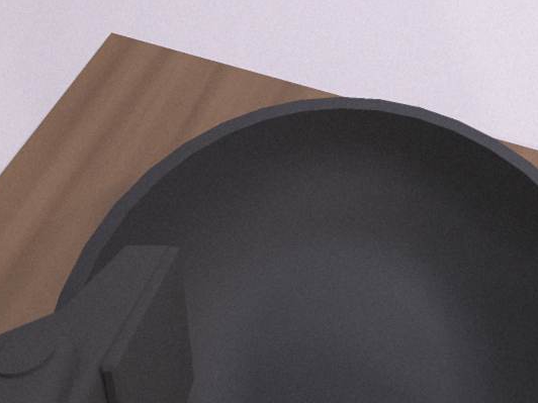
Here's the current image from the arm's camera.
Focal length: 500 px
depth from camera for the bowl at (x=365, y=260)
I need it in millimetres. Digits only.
110
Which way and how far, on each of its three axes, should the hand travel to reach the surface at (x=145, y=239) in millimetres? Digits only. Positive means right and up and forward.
(-43, 1, 21)
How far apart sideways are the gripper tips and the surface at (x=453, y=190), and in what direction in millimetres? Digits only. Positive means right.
18
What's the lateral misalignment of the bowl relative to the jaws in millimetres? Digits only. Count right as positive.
-1
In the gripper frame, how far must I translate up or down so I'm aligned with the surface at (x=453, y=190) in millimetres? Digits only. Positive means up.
3
